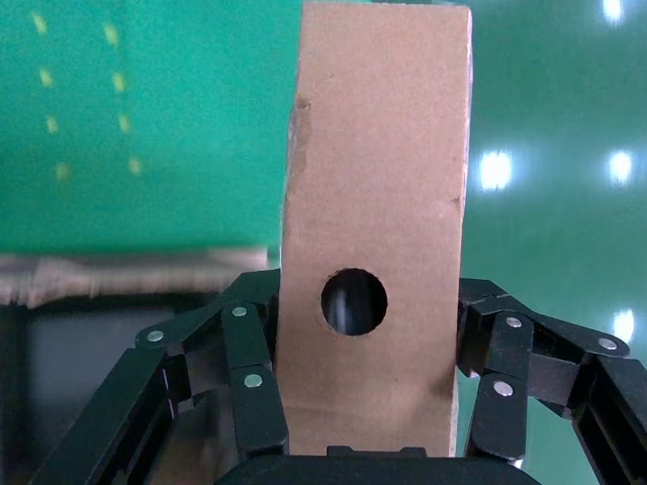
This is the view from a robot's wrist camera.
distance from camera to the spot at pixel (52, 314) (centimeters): 51.2
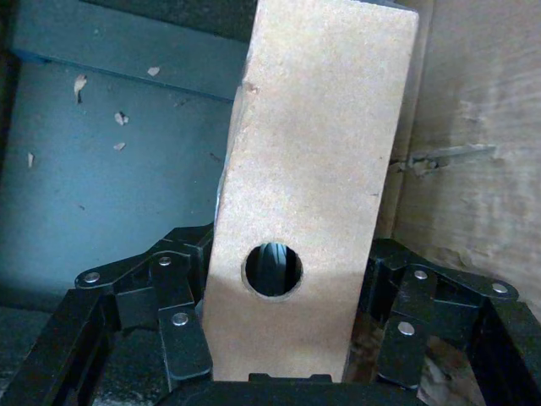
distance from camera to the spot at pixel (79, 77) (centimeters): 24.8
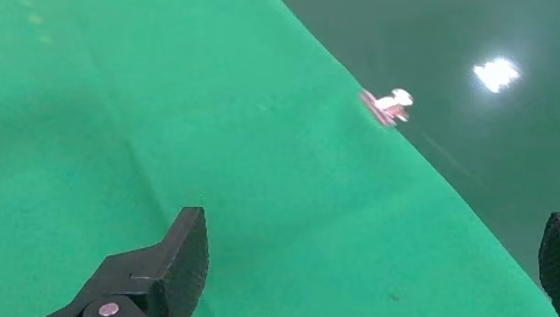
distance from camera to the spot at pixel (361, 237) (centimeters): 61.2
